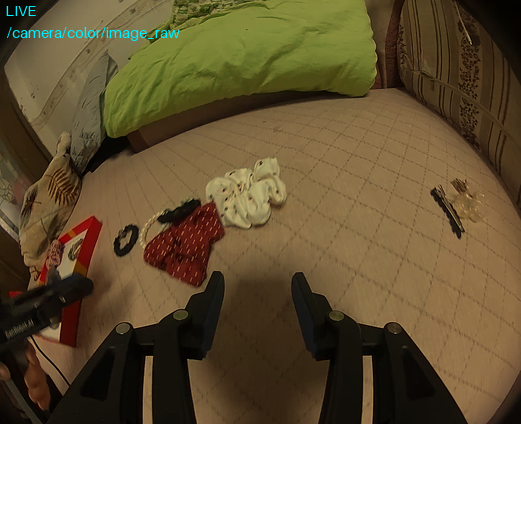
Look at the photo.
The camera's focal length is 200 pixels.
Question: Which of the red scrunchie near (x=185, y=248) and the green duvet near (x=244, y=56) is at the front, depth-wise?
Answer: the red scrunchie

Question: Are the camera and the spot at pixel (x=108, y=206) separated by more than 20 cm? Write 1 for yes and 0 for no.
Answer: 1

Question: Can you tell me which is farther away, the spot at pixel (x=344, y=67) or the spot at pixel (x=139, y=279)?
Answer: the spot at pixel (x=344, y=67)

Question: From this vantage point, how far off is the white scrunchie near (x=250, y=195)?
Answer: about 20.0 cm

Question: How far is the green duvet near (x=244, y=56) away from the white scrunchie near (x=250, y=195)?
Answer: about 31.0 cm

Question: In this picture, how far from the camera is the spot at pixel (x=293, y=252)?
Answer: about 18.3 cm

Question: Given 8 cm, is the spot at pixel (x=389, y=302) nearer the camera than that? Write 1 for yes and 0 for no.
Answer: 0

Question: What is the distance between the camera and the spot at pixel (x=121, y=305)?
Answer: about 20.3 cm

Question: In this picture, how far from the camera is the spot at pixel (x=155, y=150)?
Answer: about 46.6 cm

